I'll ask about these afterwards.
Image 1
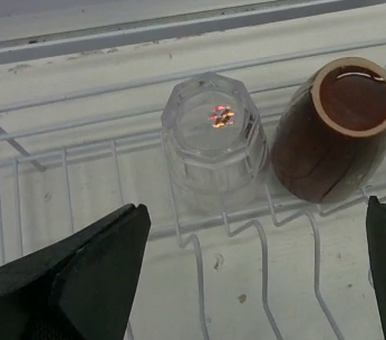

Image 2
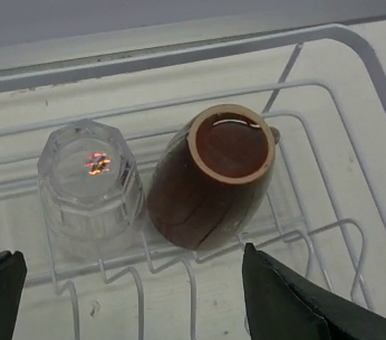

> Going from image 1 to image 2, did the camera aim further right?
Yes.
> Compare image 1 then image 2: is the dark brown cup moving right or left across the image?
Left.
